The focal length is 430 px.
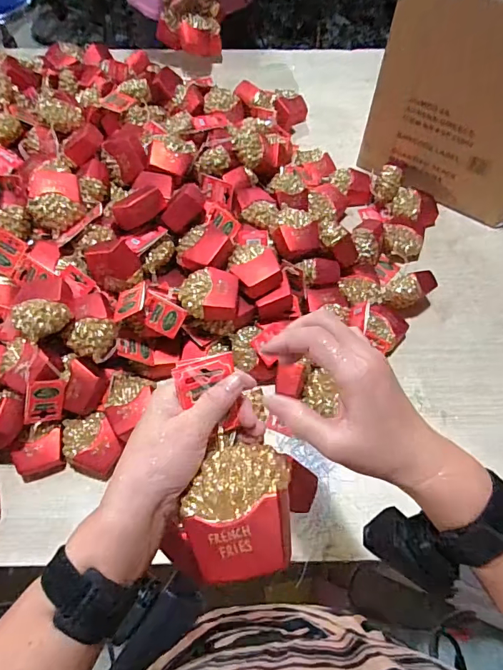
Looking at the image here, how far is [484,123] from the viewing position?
71.4 centimetres

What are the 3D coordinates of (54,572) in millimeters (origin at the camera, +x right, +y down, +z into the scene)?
(-122, 147, 267)

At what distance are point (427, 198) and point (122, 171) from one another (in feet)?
1.798

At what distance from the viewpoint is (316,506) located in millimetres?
586

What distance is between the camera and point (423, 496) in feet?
0.923

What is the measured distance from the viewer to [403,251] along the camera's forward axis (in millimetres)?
749

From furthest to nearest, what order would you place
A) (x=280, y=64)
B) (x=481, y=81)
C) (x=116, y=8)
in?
(x=116, y=8)
(x=280, y=64)
(x=481, y=81)

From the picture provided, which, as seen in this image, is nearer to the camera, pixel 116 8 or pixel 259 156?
pixel 259 156

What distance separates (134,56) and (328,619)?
105.4 centimetres

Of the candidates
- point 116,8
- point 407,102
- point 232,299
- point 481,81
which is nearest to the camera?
point 232,299

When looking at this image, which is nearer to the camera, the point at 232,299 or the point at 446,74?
the point at 232,299

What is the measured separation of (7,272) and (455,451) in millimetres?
595

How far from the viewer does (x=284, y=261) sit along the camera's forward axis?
0.680 m

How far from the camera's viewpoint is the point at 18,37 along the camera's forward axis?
224.6 cm

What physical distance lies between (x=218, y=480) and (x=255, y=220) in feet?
1.695

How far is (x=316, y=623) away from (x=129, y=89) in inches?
34.95

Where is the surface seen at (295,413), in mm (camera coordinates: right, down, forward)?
(29, 53, 290)

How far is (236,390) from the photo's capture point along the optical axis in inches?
12.60

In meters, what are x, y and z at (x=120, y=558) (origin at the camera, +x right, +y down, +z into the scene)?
(-0.082, 0.140, 0.271)

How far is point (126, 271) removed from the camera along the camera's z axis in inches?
23.77

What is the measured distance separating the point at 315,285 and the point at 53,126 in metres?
0.496

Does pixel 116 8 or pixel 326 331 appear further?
pixel 116 8

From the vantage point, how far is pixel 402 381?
0.681 m
